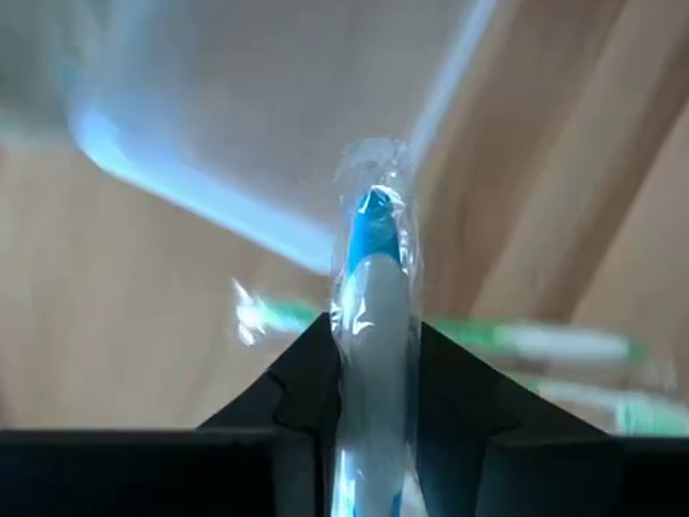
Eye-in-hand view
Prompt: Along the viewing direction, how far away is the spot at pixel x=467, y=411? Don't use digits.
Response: Six centimetres.

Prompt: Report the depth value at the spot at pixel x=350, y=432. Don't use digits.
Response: Nine centimetres.

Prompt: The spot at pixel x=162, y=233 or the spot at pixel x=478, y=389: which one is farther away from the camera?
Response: The spot at pixel x=162, y=233.

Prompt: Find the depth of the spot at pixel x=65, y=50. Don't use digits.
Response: Twenty-nine centimetres.

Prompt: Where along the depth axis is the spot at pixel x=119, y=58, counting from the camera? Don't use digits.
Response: Twenty-nine centimetres.

